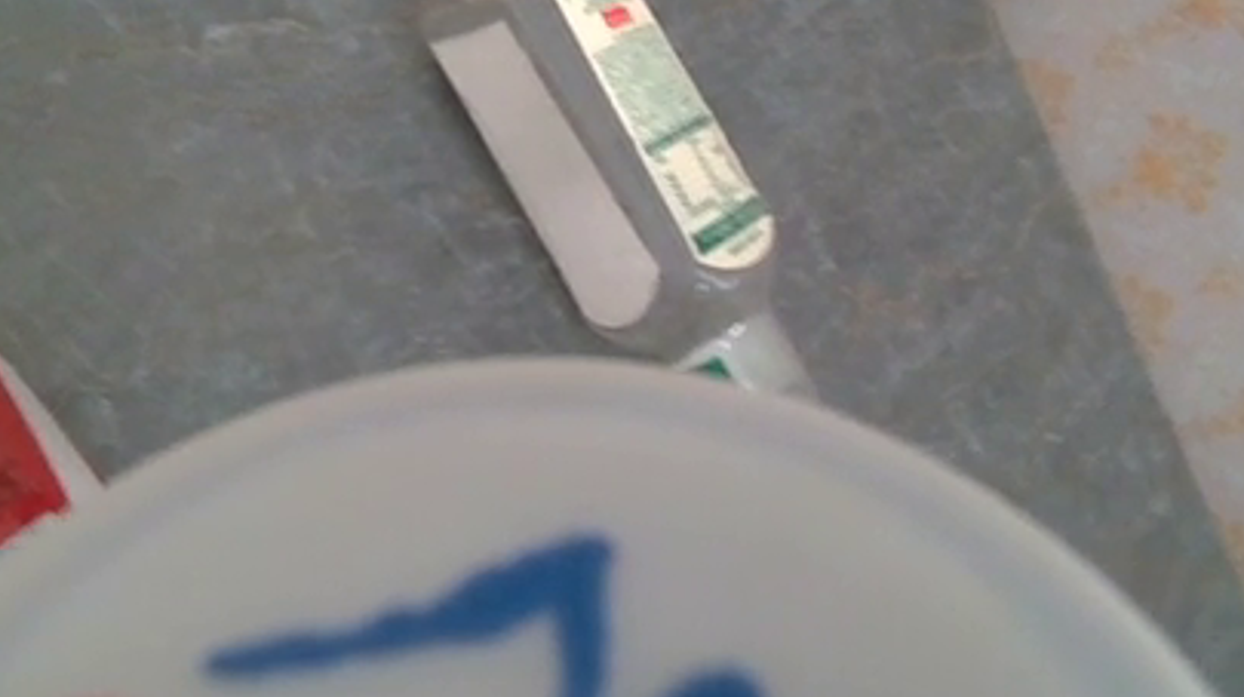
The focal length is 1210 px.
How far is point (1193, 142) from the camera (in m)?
0.653
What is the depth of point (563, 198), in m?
0.391
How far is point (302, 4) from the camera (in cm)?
40.2
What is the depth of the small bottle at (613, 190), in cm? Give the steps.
Real size ≈ 6.8 cm
Edge pixels: (539, 233), (721, 130)
Size in the image = √((721 − 539)² + (233 − 130)²) = 209 px
Depth = focal length × real size / size in the image = 1210 × 6.8 / 209 = 39.4 cm
